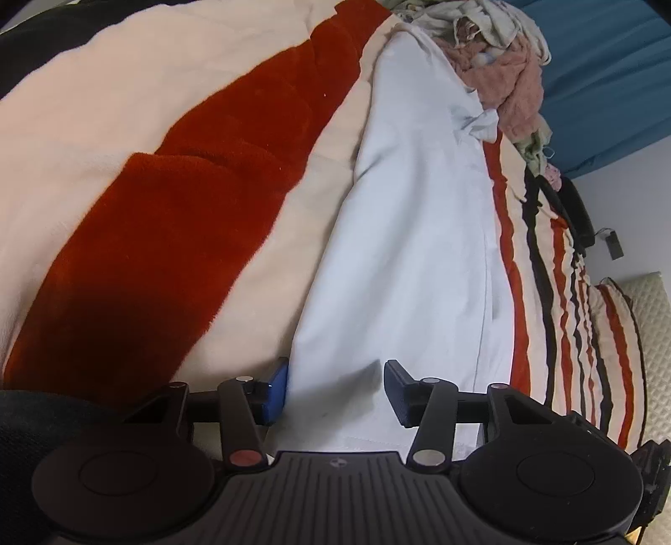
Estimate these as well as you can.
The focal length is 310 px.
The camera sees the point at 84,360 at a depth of 3.7 inches.
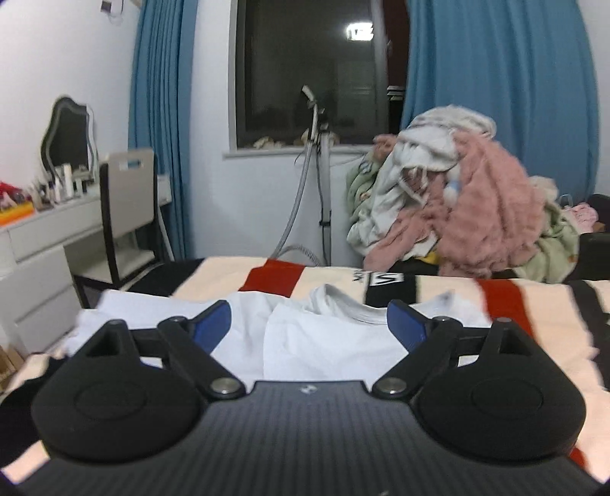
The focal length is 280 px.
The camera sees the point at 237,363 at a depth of 11.7 inches.
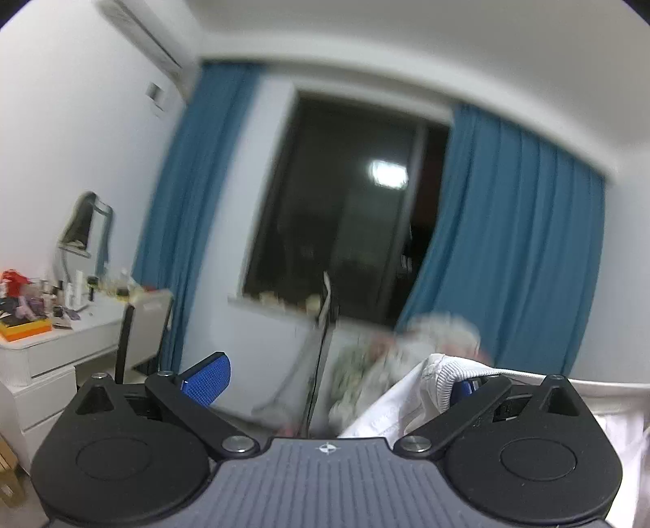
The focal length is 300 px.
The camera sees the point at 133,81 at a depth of 43.7 inches.
